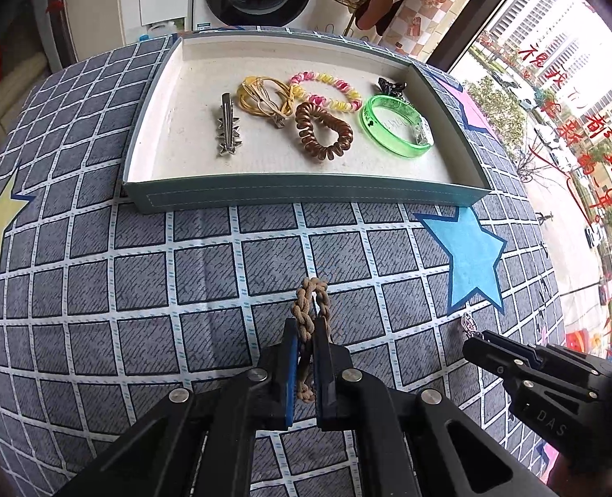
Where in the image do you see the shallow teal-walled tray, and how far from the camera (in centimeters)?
(303,193), 15.8 centimeters

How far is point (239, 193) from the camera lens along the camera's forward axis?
145 mm

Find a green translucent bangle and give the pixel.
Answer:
(394, 127)

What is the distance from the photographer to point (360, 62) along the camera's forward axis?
0.253 metres

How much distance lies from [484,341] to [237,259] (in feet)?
0.574

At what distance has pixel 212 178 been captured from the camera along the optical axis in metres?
0.124

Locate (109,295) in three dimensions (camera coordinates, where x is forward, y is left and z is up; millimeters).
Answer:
(120, 122, -28)

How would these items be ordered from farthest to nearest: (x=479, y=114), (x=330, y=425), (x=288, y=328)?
1. (x=479, y=114)
2. (x=288, y=328)
3. (x=330, y=425)

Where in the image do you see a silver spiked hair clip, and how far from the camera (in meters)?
[229, 127], 0.170 meters

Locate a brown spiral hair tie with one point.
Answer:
(324, 136)

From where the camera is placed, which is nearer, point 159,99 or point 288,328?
point 288,328

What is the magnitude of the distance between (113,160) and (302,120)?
0.154 meters

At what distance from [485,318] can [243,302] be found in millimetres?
204

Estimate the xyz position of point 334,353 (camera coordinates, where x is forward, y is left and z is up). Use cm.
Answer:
(9.0, -1.1, -4.0)

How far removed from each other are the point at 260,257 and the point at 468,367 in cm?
18.5

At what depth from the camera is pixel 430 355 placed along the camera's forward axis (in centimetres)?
15.6

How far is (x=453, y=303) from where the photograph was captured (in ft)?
0.579

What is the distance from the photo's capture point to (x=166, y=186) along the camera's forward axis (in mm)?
121

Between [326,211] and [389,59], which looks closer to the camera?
[326,211]

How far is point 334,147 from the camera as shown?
0.173 m

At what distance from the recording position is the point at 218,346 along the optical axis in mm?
128
